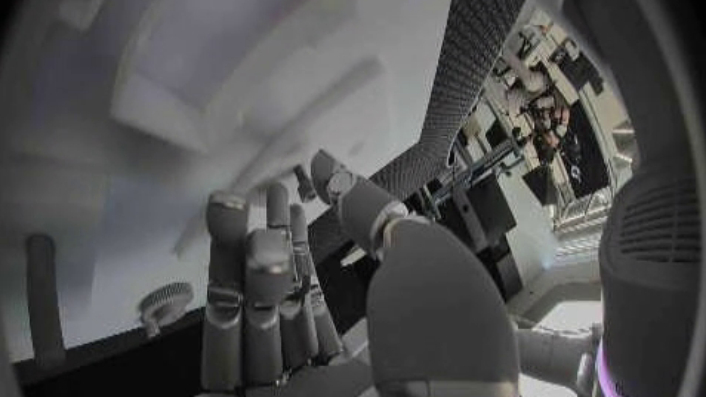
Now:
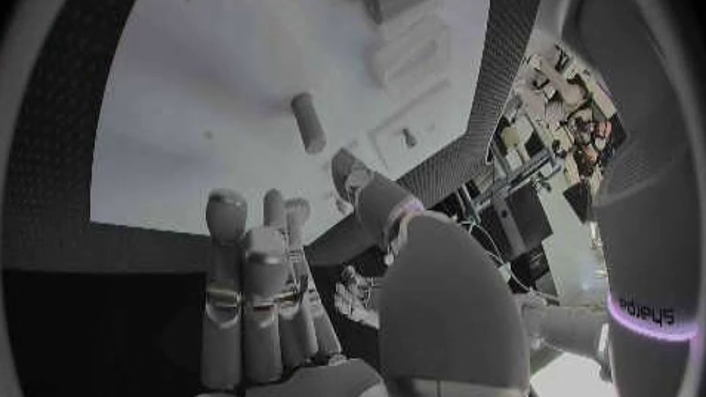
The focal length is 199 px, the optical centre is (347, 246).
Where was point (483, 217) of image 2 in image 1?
[443, 211]
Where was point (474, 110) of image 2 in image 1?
[433, 108]
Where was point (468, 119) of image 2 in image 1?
[424, 121]
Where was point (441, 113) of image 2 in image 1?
[374, 121]
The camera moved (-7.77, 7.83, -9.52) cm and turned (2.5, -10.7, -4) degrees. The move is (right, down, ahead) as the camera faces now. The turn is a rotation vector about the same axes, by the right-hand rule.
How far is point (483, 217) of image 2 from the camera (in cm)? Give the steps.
In image 1: (443, 211)
Lens distortion: too large to triangulate
Estimated depth: about 110.5 cm
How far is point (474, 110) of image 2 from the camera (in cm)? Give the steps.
In image 1: (433, 108)
Lens distortion: too large to triangulate
Estimated depth: about 26.5 cm
